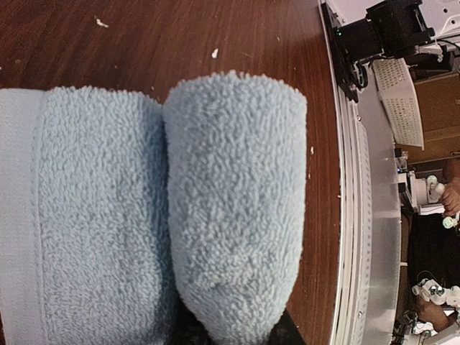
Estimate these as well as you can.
distance, fingertips to the blue towel at (237, 133) ... 7 cm
